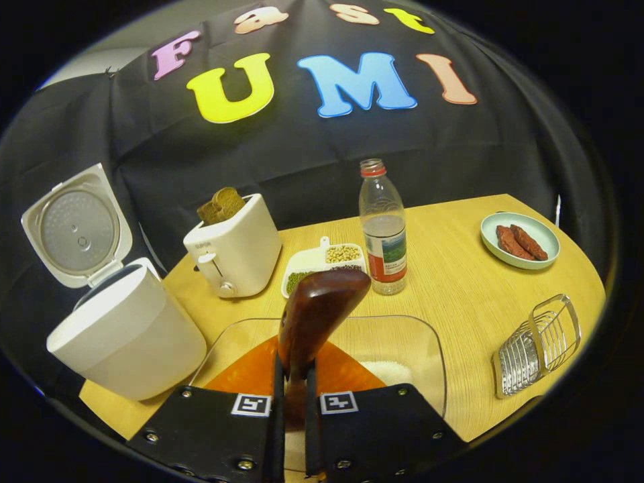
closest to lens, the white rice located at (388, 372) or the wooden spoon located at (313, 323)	The wooden spoon
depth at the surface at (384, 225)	10.4 inches
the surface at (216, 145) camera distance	23.8 inches
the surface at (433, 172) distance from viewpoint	25.0 inches
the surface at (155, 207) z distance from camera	27.9 inches
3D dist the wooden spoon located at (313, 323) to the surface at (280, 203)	26.7 inches
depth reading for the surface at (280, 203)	28.2 inches
